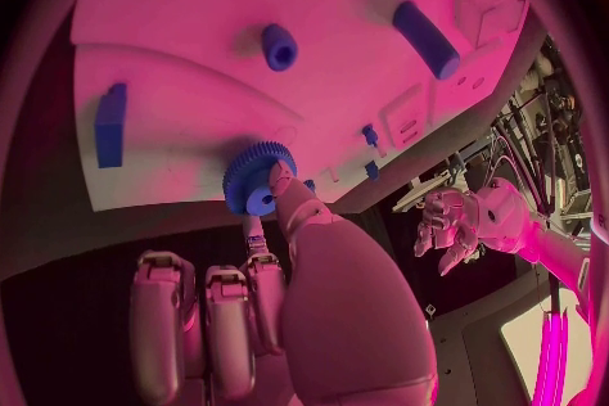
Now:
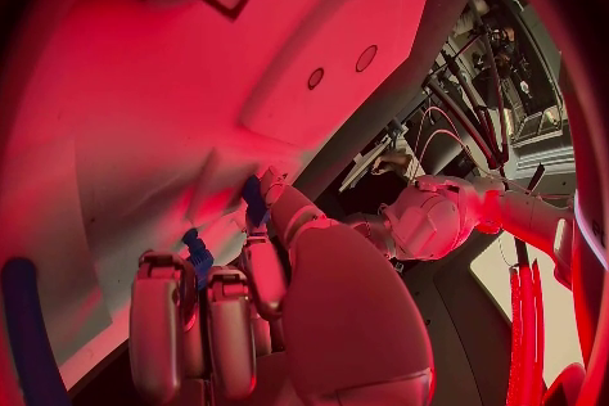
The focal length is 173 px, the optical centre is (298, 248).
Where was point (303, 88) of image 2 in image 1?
[455, 83]
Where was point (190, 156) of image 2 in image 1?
[414, 78]
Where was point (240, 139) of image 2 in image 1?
[424, 90]
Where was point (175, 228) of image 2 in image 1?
[374, 113]
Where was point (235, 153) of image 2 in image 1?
[422, 94]
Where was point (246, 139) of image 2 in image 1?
[425, 92]
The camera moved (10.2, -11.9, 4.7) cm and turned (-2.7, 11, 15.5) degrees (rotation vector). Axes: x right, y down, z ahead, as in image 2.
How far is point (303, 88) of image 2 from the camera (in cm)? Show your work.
Same point in image 1: (455, 83)
Lens distortion: too large to triangulate
Depth by eye ≈ 8.2 cm
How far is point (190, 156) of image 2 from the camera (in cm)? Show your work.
Same point in image 1: (414, 78)
Lens distortion: too large to triangulate
Depth by eye ≈ 7.2 cm
